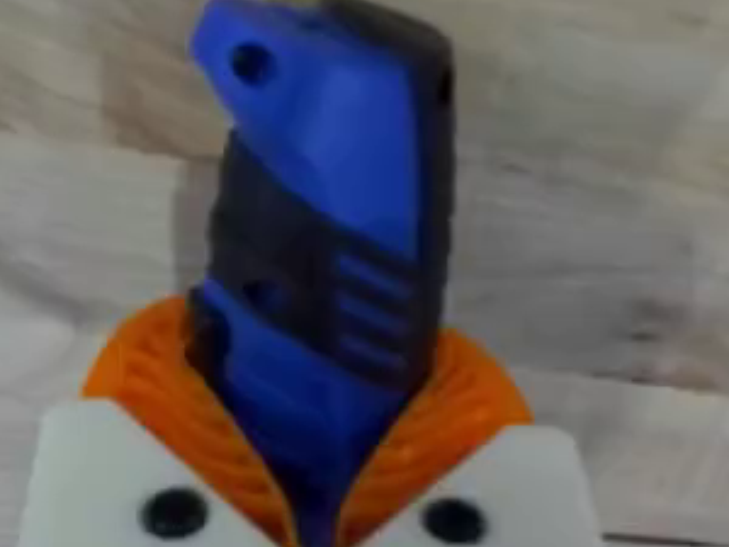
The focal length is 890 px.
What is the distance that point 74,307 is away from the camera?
0.227 meters

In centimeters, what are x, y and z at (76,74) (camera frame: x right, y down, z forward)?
(-6.5, -4.5, 19.7)

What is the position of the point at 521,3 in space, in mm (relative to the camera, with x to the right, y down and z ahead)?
(34, -60, 201)

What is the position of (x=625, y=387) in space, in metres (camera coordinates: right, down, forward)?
(0.074, 0.033, 0.260)

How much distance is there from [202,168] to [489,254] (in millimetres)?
77

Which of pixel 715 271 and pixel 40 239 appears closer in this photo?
pixel 40 239

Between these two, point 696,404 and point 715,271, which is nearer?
point 715,271

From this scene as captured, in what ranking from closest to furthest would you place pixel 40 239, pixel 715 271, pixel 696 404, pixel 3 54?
pixel 3 54, pixel 40 239, pixel 715 271, pixel 696 404

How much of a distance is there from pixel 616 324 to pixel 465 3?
0.327 ft

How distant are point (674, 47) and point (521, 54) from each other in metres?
0.035

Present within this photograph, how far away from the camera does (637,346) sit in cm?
25.3

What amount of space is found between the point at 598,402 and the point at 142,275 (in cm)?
13.5

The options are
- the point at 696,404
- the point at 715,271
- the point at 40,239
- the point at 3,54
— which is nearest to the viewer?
the point at 3,54

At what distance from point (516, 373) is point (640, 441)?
0.159 feet

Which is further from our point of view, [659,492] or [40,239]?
[659,492]

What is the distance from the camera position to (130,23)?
0.193 m

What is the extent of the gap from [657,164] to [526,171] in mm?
32

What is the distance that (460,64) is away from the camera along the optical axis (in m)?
0.207

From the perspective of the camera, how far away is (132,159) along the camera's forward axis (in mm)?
209

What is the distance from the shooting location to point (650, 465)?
0.276 m

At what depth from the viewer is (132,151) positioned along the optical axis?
208mm

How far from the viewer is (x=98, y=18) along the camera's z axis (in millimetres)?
191

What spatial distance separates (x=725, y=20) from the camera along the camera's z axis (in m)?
0.209
